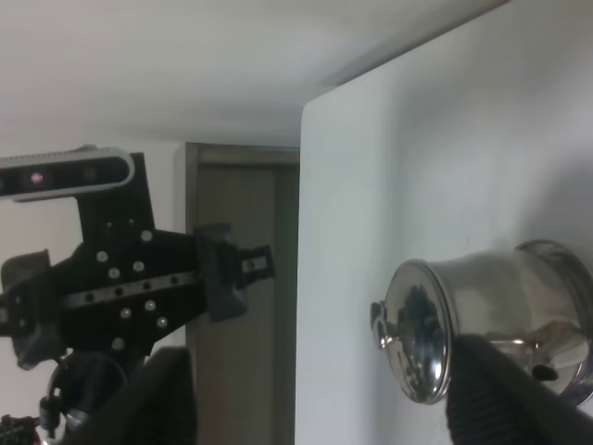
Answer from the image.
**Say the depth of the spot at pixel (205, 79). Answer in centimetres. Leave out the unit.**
64

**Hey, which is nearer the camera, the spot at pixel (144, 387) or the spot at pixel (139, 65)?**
spot at pixel (144, 387)

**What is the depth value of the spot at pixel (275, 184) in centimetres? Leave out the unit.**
111

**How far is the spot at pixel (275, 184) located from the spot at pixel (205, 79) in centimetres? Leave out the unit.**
48

